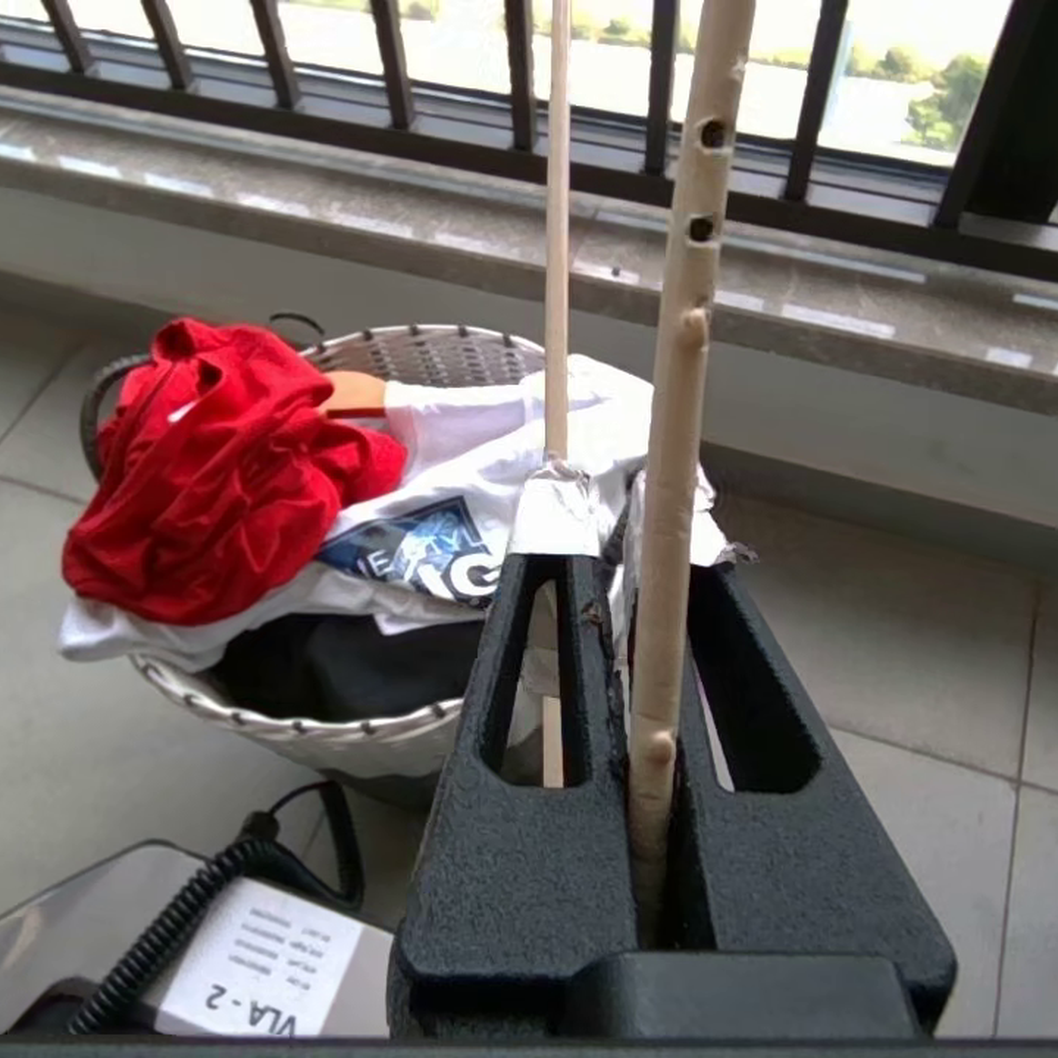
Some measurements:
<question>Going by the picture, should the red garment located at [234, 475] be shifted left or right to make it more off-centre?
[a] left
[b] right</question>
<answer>a</answer>
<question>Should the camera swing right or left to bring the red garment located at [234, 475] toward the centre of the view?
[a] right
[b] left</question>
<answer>b</answer>
